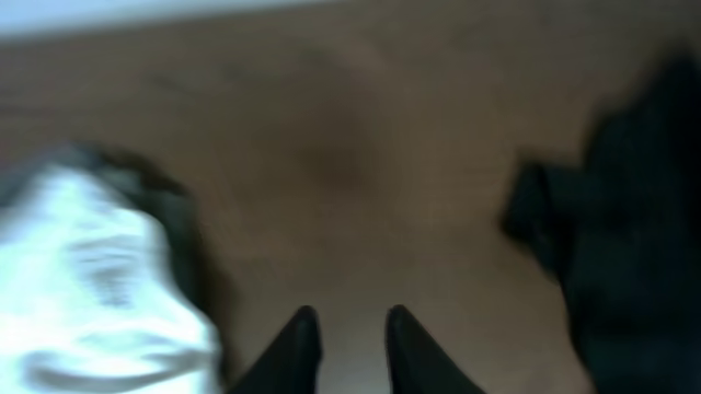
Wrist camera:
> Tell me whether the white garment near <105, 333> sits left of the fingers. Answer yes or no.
Yes
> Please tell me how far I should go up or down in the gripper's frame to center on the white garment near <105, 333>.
Down by 128mm
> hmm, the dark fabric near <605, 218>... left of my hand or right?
Right
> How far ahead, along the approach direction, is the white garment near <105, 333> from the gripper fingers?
114mm
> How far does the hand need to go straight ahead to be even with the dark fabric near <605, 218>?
283mm
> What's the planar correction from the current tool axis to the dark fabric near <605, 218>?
Right by 289mm, then down by 127mm
